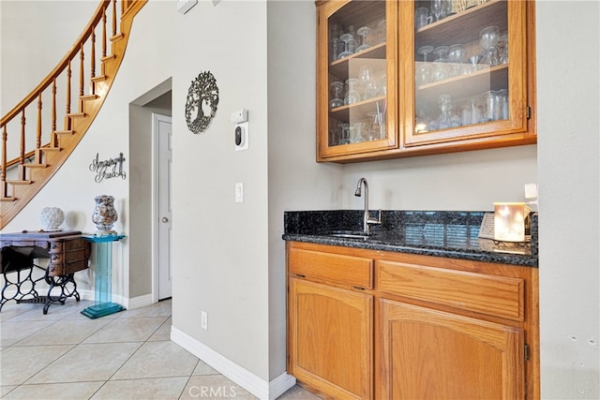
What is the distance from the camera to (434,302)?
47.6 inches

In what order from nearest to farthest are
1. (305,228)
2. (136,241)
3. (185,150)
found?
(305,228)
(185,150)
(136,241)

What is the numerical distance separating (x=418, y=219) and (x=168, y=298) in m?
2.90

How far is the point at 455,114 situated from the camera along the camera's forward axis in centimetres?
154

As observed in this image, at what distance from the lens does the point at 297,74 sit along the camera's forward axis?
182 centimetres

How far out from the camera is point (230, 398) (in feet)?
5.45

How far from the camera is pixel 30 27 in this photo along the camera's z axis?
14.3 ft

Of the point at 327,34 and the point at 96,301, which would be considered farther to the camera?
the point at 96,301

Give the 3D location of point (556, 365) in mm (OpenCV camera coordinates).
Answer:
(735, 476, 866)

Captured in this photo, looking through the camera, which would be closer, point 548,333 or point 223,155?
point 548,333

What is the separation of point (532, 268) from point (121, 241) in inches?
134

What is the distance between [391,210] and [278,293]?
91cm

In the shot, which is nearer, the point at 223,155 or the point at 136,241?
the point at 223,155

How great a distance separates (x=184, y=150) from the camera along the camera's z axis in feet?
7.37

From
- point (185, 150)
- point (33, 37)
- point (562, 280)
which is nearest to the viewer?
point (562, 280)

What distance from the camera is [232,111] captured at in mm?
1860

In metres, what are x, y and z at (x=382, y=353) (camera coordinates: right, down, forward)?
(0.37, 0.69, 1.36)

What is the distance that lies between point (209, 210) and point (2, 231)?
3.05 meters

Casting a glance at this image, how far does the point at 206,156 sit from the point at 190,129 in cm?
29

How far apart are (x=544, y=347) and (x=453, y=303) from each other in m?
0.30

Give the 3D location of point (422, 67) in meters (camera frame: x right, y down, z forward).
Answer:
(0.64, -0.69, 1.58)

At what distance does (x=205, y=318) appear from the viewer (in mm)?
2061

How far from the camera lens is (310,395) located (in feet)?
5.53
